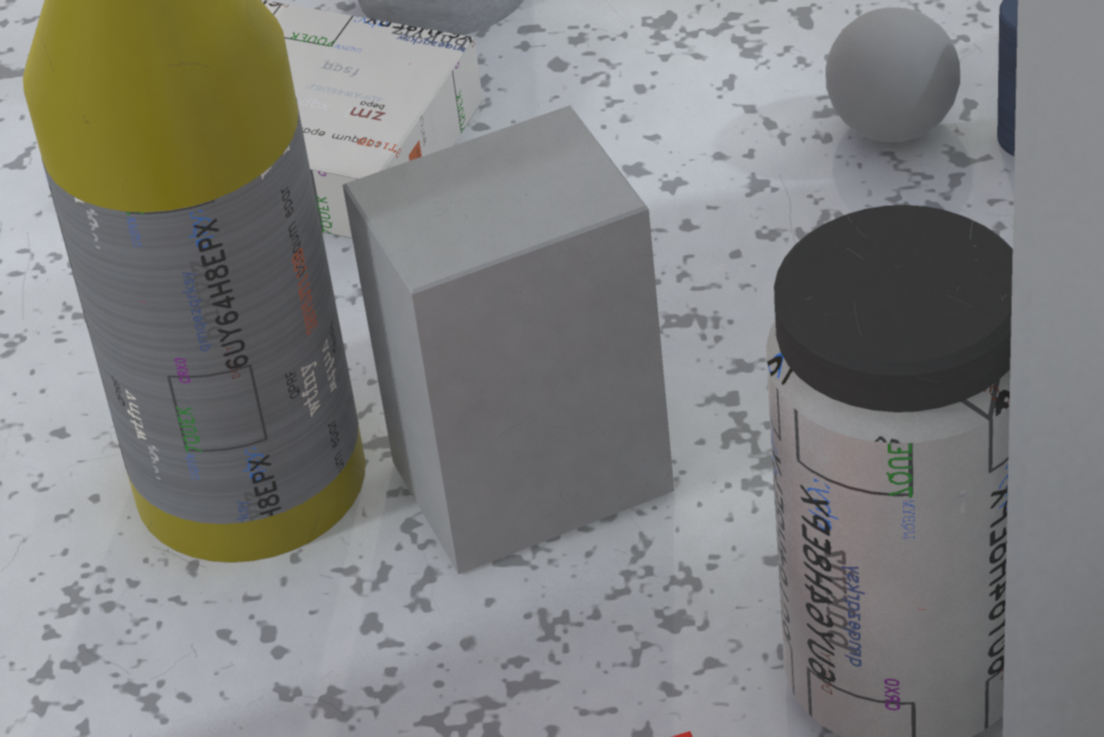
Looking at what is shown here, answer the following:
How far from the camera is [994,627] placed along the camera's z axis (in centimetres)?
68.2

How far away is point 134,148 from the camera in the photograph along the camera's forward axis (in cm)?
68.0

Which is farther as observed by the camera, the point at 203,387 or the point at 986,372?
the point at 203,387

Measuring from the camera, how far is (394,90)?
87.6 centimetres

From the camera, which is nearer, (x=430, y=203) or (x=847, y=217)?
(x=847, y=217)

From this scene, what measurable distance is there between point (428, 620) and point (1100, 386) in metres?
0.274

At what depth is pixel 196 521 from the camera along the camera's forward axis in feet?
2.518

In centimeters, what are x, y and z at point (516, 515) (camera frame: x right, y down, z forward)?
(-0.9, 3.8, 76.0)

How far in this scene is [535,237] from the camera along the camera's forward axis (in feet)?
2.320

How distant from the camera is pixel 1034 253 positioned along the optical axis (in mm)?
503

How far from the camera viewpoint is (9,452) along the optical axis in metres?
0.815

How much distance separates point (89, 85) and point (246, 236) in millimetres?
55

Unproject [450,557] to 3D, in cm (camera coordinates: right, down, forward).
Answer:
(-2.6, 4.9, 76.7)

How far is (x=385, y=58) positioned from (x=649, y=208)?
0.310 feet

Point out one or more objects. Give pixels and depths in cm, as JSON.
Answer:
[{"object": "ball", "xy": [893, 74], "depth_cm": 84.9}]

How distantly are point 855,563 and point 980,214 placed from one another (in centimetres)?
21.6

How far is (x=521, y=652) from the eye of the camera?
0.744m
